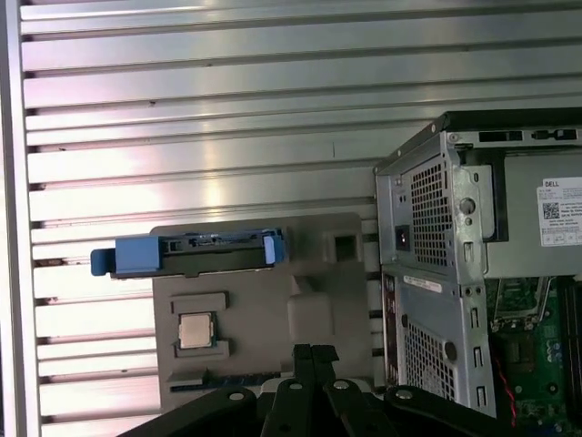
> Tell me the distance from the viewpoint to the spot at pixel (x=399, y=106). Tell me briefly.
The distance between the lens and the spot at pixel (x=399, y=106) is 38.7 centimetres.
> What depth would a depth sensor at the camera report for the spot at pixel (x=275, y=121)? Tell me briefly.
Relative to the camera, the spot at pixel (x=275, y=121) sits at a depth of 38.4 centimetres.
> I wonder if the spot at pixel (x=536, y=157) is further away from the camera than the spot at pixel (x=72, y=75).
nope
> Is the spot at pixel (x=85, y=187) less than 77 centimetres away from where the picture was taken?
yep
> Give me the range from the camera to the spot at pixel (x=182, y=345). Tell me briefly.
The distance from the camera to the spot at pixel (x=182, y=345) is 35.2 centimetres.
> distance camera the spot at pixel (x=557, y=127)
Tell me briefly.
The camera sees the spot at pixel (x=557, y=127) at a depth of 21.5 centimetres.
